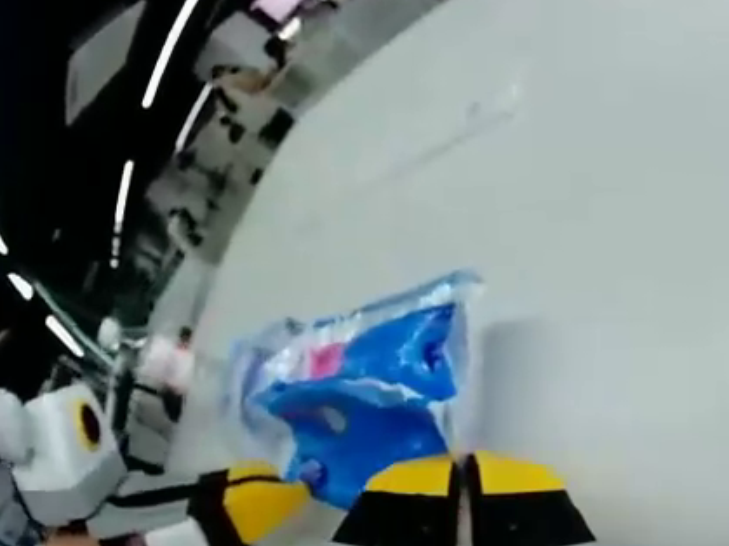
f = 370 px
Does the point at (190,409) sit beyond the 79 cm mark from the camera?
no

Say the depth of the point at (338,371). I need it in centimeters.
I'd say 16 cm.

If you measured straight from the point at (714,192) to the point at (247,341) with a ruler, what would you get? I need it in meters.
Roughly 0.42 m in a straight line.

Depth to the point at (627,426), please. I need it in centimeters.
The point at (627,426) sits about 10 cm away.

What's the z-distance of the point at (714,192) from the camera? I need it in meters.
Its depth is about 0.10 m.

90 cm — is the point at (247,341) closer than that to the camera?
yes

